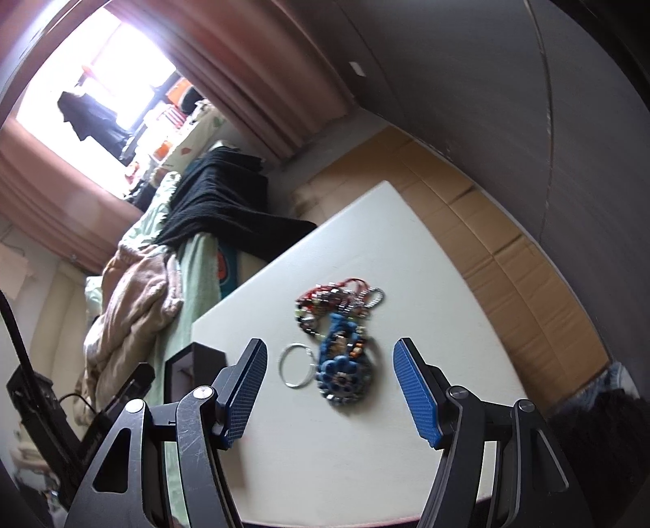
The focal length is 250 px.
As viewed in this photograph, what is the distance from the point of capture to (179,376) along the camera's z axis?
1.123 feet

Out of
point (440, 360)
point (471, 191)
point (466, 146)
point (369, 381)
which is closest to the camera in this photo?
point (440, 360)

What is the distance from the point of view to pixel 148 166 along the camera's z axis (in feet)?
5.53

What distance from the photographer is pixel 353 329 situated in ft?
0.78

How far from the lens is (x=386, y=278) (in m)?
0.25

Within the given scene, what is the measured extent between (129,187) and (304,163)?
6.121 feet

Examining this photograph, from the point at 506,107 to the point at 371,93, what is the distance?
0.93 meters

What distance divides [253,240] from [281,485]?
743 millimetres

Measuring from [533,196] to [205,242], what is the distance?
89.6 centimetres

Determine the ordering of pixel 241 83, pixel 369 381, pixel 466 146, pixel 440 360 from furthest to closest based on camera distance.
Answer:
pixel 241 83, pixel 466 146, pixel 369 381, pixel 440 360

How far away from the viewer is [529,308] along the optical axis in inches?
18.85

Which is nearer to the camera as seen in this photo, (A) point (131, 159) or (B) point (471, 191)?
(B) point (471, 191)

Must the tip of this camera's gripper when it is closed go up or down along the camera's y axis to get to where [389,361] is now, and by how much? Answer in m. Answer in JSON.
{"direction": "down", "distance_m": 0.038}

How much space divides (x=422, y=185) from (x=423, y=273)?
75.7cm

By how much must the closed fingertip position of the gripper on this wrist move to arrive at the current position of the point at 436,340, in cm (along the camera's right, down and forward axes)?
(9.1, 1.7, 6.7)

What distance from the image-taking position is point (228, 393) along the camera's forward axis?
0.08 metres

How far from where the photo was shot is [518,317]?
489 millimetres

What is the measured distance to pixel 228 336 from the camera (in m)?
0.36

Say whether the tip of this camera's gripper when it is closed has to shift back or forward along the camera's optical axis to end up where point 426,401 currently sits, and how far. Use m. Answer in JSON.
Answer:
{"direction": "back", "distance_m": 0.055}

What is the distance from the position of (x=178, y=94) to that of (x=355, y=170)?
1943mm

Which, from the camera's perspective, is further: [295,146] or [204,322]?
[295,146]

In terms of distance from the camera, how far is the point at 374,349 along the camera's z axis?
8.97 inches

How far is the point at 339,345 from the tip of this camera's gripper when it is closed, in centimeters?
11.0

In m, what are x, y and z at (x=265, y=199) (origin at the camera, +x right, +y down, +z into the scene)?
(-0.313, -0.390, 1.171)

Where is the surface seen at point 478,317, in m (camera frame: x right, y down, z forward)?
(0.125, 0.033, 0.180)

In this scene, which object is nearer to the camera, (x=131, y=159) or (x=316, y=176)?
(x=316, y=176)

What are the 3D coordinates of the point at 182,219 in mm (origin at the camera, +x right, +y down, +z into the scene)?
(-474, -193, 698)
